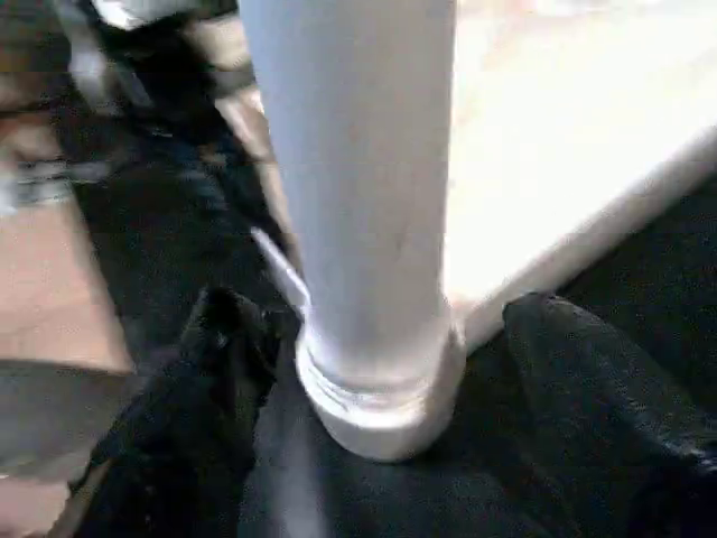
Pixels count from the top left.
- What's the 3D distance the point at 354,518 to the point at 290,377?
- roughly 0.06 meters
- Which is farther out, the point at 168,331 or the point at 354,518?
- the point at 168,331
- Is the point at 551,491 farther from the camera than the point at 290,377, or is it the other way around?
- the point at 290,377
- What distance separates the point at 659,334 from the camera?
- roughly 0.20 meters
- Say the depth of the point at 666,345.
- roughly 0.19 meters
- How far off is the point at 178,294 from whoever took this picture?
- roughly 0.23 meters
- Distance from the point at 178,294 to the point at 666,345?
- roughly 0.24 meters
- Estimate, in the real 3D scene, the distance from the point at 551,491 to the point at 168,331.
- roughly 0.18 meters
